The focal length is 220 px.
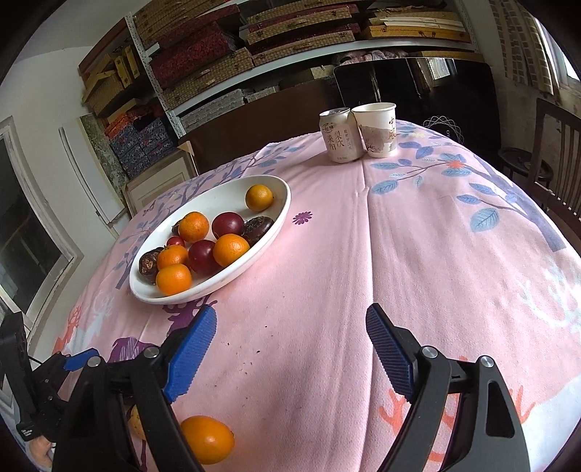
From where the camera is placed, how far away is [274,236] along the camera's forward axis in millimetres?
226

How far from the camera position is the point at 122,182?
1.260 metres

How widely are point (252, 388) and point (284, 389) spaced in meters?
0.026

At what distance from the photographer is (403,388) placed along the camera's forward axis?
0.062 m

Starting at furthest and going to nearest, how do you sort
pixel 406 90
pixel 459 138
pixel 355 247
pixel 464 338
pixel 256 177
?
1. pixel 406 90
2. pixel 459 138
3. pixel 256 177
4. pixel 355 247
5. pixel 464 338

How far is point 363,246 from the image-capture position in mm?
204

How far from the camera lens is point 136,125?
109.8cm

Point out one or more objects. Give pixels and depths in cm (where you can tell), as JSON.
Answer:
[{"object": "paper cup", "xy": [376, 131], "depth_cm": 29.3}, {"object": "bowl", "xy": [210, 283], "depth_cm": 18.6}, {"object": "drink can", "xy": [340, 136], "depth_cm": 32.4}, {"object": "wooden chair", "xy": [559, 153]}, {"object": "orange", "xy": [207, 439]}]

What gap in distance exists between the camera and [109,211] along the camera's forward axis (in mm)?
1147

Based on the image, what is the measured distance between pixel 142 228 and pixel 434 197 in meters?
0.621

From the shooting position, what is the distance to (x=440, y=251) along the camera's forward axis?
0.526 feet

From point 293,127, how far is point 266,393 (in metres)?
1.155

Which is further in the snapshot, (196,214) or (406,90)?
(406,90)

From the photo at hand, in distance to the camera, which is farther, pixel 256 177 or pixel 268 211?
pixel 256 177

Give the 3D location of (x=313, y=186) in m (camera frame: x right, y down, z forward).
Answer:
(0.032, -0.091, 0.325)

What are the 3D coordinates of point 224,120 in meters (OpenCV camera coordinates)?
(-0.362, -0.683, 1.026)

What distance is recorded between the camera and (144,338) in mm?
208

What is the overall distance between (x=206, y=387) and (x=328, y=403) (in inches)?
3.93
